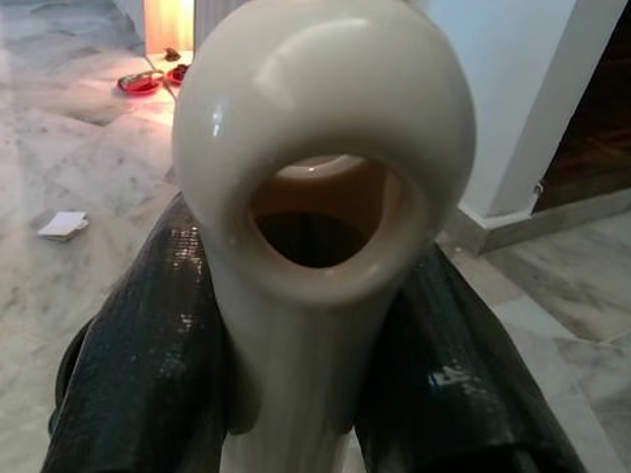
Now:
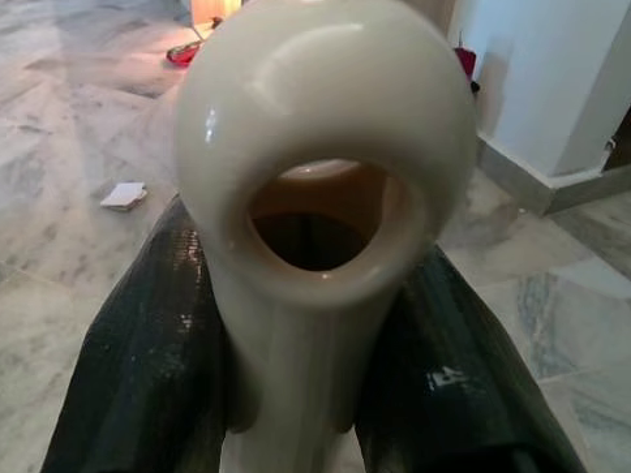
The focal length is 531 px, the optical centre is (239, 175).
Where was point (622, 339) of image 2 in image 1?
[548, 378]
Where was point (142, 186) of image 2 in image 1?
[84, 216]
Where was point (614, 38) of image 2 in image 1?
[540, 89]
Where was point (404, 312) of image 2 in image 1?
on the gripper
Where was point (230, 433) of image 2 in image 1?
on the gripper
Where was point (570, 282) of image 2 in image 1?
[502, 321]
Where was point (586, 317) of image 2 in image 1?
hidden
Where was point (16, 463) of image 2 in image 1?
out of view
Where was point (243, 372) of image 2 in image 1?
on the gripper
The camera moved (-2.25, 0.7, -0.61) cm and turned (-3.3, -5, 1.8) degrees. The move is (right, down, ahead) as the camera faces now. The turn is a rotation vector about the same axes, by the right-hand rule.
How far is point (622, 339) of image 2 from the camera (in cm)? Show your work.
Same point in image 1: (548, 378)
Lens distortion: small
Without the rotation = (548, 378) rotated by (3.3, 5, -1.8) degrees = (612, 343)
Shift in x = 612 − 622 = -10 px
Pixels from centre = 612 − 239 = 373 px
Depth = (focal length × move right − pixels from centre × move ahead) ÷ shift = (531 × (-2.25) − 373 × (-0.61)) ÷ (-10) = (-1194.75 − (-227.53)) ÷ (-10) = -967.22 ÷ (-10) = 96.7 cm
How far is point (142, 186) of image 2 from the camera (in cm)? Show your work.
Same point in image 1: (84, 216)
Lens distortion: small
Without the rotation = (84, 216) rotated by (3.3, 5, -1.8) degrees = (134, 189)
Shift in x = 134 − 142 = -8 px, too small to triangulate
Depth ≈ 133.8 cm
